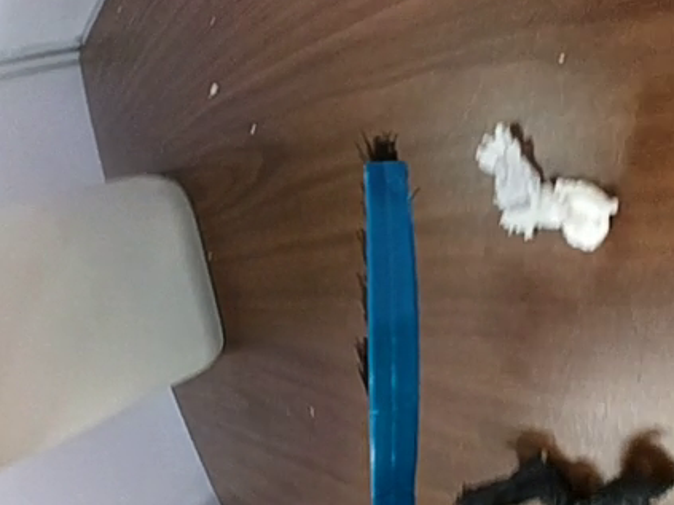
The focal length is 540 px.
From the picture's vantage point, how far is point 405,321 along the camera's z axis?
0.083m

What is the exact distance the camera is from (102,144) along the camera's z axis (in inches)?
24.32

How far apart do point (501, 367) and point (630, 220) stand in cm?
9.4

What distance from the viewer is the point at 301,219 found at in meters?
0.316

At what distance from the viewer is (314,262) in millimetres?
320

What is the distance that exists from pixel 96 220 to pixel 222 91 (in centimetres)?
13.9

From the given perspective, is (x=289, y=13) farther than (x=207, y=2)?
No

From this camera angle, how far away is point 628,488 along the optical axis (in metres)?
0.184

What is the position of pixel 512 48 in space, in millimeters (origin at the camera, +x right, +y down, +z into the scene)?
(63, -75, 180)

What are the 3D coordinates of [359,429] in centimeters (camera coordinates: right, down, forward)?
(1.3, 11.4, 33.8)

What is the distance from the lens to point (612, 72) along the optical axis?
0.501 ft

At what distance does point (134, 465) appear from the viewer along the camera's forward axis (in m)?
0.670

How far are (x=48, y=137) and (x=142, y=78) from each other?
274 mm

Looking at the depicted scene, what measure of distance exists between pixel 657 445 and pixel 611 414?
0.076 feet

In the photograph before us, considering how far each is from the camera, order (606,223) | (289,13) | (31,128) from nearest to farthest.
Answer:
(606,223)
(289,13)
(31,128)

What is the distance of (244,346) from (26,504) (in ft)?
1.484

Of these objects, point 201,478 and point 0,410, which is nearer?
point 0,410

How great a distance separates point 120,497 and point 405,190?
0.735 meters

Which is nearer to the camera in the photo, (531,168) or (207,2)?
(531,168)

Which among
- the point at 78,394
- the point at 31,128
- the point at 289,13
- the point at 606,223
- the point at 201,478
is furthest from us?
the point at 201,478

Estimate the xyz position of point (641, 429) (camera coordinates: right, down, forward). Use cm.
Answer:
(11.7, 6.9, 17.8)

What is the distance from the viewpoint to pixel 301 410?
391mm

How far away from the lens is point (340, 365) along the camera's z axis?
0.331m
